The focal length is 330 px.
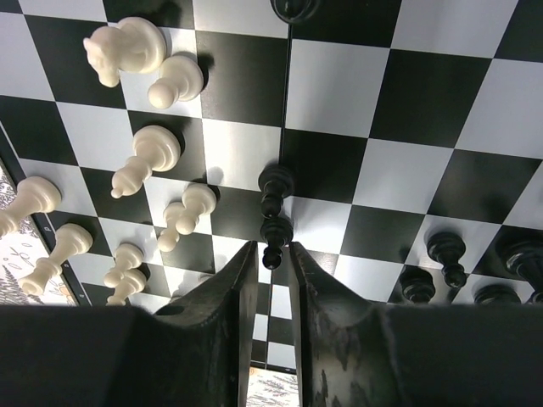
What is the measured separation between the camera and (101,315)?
34 mm

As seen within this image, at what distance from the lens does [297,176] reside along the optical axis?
0.14 meters

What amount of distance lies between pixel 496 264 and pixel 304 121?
0.369 feet

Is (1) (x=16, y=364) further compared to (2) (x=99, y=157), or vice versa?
(2) (x=99, y=157)

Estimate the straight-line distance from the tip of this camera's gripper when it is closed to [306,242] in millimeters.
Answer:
22

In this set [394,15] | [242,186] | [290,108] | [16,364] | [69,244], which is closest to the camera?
[16,364]

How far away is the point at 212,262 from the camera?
18.3 cm

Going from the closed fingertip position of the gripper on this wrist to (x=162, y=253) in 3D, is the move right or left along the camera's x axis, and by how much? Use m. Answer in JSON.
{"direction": "left", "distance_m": 0.061}

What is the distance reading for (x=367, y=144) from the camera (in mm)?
126

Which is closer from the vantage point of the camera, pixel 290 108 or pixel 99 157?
pixel 290 108

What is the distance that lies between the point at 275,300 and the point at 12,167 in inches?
6.09

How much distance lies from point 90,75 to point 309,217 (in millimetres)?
106

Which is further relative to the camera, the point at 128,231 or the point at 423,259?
the point at 128,231

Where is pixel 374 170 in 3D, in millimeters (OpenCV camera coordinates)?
(40, -15, 133)

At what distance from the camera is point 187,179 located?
5.93 inches

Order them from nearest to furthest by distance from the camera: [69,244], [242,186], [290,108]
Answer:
[290,108], [242,186], [69,244]

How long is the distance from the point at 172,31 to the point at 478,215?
0.453 ft

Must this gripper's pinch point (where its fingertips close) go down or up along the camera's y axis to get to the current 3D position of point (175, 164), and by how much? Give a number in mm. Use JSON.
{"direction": "up", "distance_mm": 37}

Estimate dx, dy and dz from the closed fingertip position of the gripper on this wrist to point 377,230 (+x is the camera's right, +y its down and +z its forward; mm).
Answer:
(48, -9, 2)

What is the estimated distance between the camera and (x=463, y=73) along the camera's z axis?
106 millimetres

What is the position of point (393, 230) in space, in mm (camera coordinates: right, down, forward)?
(53, 10, 150)

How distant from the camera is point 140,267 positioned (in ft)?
0.65

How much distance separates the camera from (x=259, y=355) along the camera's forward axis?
242 millimetres

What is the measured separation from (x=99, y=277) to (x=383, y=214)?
17.8 centimetres

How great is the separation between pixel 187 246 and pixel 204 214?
0.117ft

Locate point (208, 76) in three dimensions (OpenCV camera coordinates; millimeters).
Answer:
(-24, -47, 120)

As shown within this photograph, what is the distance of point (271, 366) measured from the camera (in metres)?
0.25
